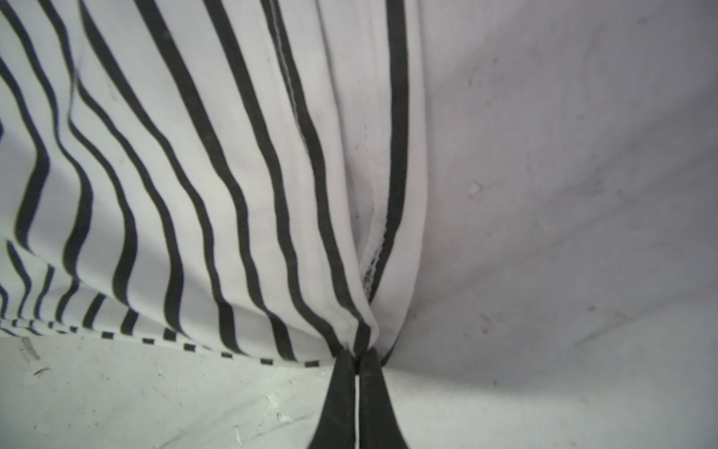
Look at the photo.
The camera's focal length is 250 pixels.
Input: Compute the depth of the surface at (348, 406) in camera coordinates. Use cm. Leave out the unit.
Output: 6.6
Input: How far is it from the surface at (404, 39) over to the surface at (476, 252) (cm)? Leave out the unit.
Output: 6.3
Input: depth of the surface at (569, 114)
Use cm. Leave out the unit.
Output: 6.7
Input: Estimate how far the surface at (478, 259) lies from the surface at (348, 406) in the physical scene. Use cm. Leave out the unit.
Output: 5.6
